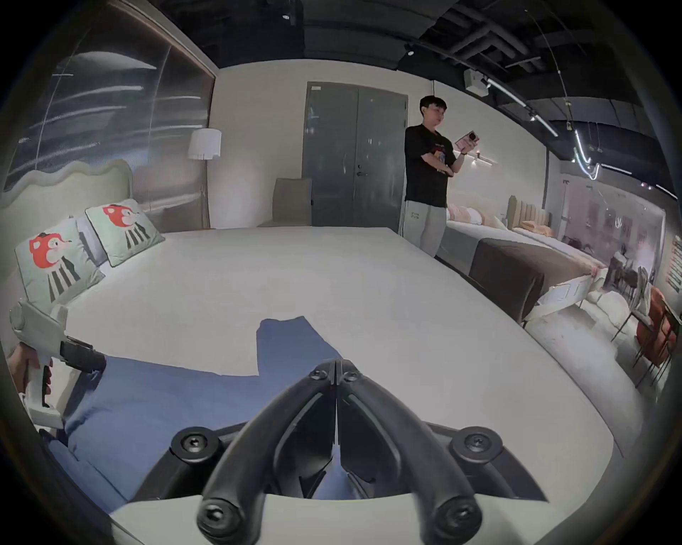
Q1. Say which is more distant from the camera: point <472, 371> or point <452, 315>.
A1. Point <452, 315>

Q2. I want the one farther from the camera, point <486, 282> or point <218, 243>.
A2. Point <486, 282>

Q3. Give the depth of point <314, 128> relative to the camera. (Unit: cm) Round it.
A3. 221 cm

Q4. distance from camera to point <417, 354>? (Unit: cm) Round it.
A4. 31 cm

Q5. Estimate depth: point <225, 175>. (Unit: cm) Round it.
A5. 226 cm

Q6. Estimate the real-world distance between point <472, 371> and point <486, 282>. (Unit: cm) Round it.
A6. 145 cm

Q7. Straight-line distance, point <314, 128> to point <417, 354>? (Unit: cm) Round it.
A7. 284 cm

